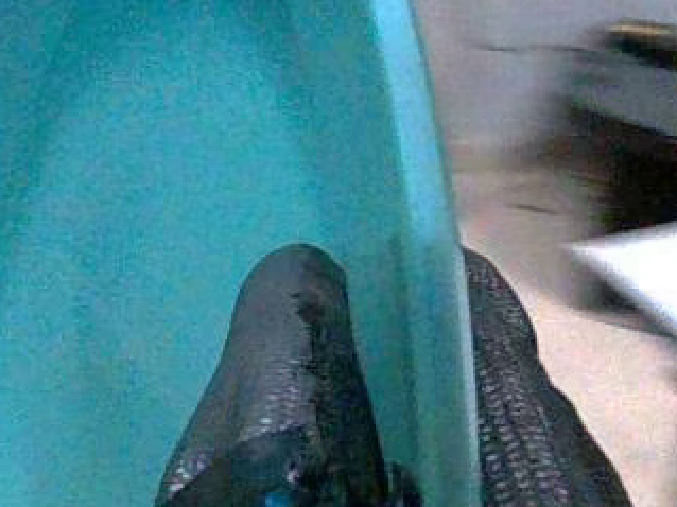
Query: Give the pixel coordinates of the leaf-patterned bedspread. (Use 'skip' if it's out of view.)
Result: skip
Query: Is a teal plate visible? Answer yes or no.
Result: yes
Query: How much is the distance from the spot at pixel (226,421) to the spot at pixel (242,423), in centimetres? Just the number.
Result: 0.2
